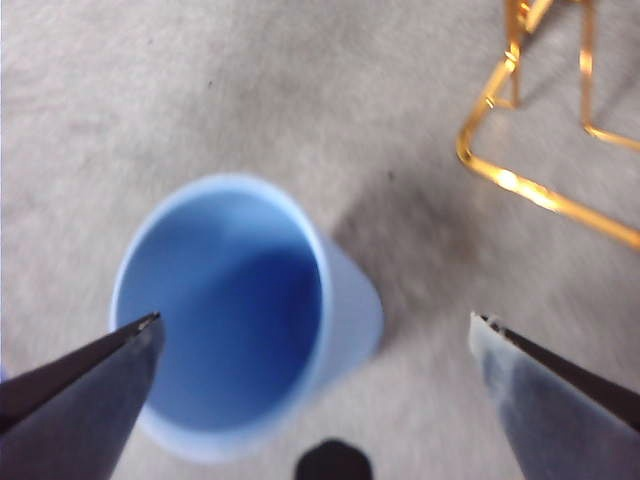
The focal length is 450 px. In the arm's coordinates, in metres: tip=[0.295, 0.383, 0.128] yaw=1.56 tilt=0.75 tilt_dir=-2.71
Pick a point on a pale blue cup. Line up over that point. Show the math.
Pale blue cup: at (270, 312)
Spot straight below the gripper: (334, 347)
Offset right in the picture: about -0.065 m
Offset up in the picture: about 0.022 m
Picture right, in the arm's axes = (cos(yaw), sin(yaw)) = (cos(1.56), sin(1.56)) = (0.011, 1.000)
Picture up, in the arm's axes = (-sin(yaw), cos(yaw)) = (-1.000, 0.011)
Move = offset right * picture right + offset up * picture up = -0.065 * (0.011, 1.000) + 0.022 * (-1.000, 0.011) = (-0.023, -0.065) m
New position = tip + move = (0.295, 0.383) + (-0.023, -0.065) = (0.272, 0.318) m
Length of the move = sqrt((-0.023)^2 + (-0.065)^2) = 0.069 m
Lined up before the move (within 0.02 m)? 0.069 >= 0.02, so no
